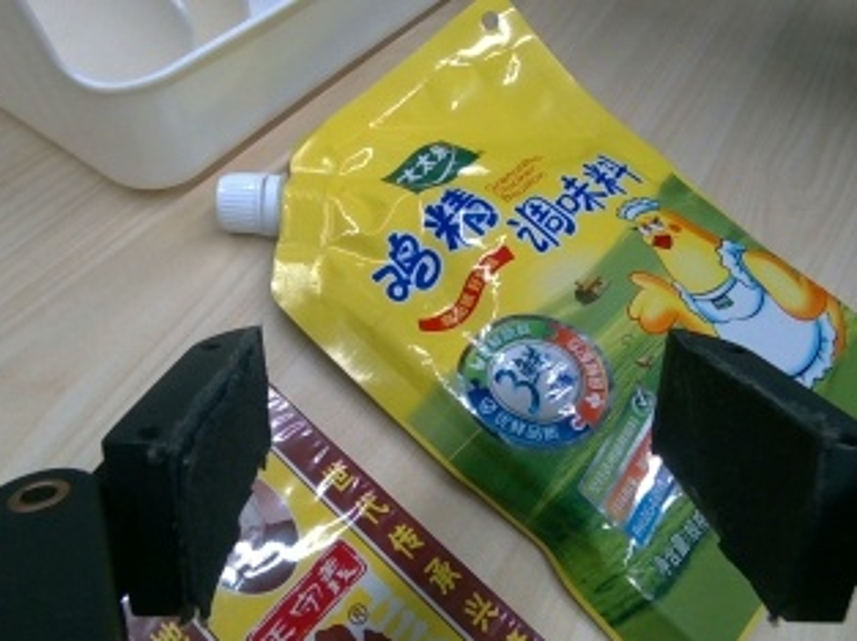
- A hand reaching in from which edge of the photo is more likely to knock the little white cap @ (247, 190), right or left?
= left
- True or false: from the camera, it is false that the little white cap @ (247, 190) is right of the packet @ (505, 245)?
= true
